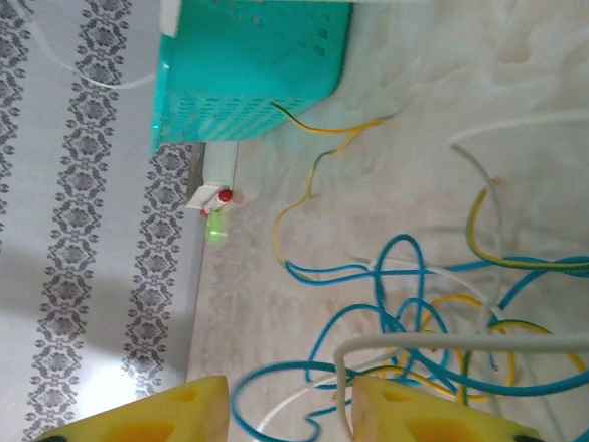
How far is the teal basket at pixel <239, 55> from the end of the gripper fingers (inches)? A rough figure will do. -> Looks like 7 inches.
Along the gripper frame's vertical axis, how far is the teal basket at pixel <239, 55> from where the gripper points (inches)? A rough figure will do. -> Move 3 inches up.
